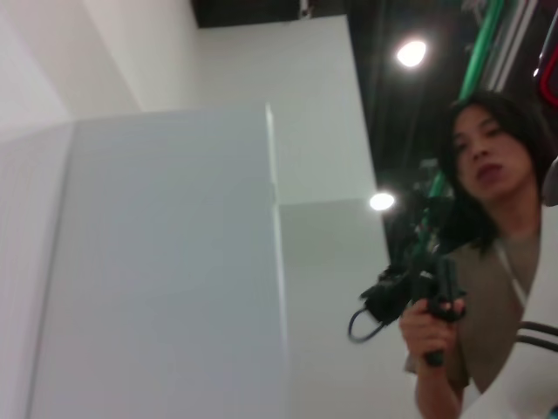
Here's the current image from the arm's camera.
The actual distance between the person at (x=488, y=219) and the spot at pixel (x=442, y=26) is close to 9 ft.
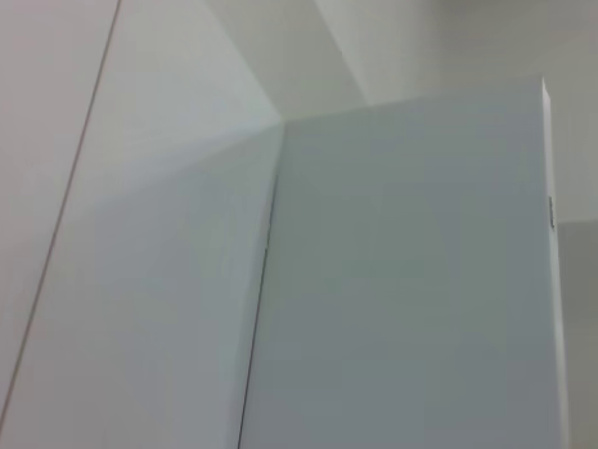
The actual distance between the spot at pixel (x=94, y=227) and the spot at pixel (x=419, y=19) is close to 5 ft.
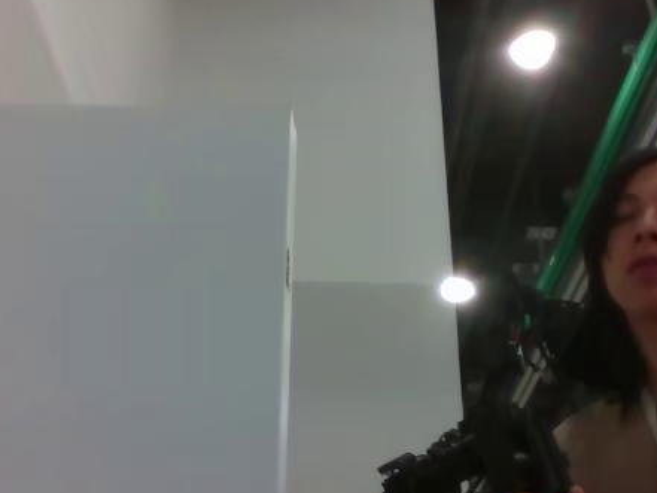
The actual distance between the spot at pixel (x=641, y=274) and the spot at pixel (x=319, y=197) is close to 4 ft.
